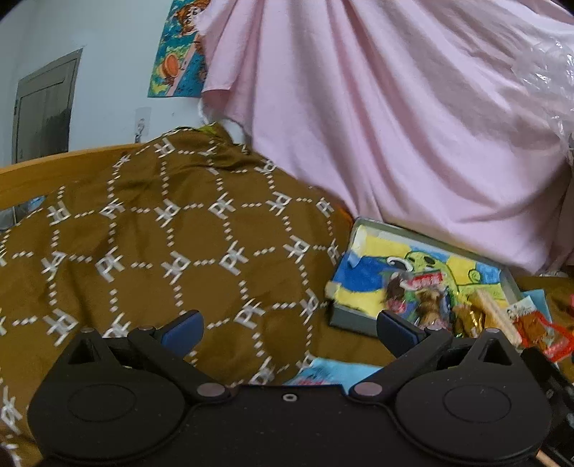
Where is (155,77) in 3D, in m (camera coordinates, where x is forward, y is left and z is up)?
(0.568, 0.376, 0.475)

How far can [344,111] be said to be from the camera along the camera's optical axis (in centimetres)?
42.6

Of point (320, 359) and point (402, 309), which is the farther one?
point (402, 309)

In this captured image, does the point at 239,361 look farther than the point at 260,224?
No

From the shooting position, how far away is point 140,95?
0.60 meters

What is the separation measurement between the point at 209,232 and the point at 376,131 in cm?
34.9

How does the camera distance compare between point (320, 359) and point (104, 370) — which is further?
point (320, 359)

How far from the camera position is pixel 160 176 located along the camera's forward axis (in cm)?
30.5

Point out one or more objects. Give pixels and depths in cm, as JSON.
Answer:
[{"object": "brown patterned blanket", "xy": [143, 233], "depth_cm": 28.0}, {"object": "light blue paper", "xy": [337, 370], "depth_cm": 29.9}, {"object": "colourful poster", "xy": [179, 54], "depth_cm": 53.1}]

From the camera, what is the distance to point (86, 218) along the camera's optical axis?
0.786 ft

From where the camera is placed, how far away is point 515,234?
0.43m

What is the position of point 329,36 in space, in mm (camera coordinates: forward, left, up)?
(388, -75, 399)

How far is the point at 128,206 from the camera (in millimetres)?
276

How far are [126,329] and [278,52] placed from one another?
520mm

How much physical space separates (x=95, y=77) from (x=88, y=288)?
89.8 centimetres

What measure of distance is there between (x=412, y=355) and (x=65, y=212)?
0.35 m

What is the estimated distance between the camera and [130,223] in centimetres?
26.9

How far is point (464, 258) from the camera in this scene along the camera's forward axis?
467 millimetres
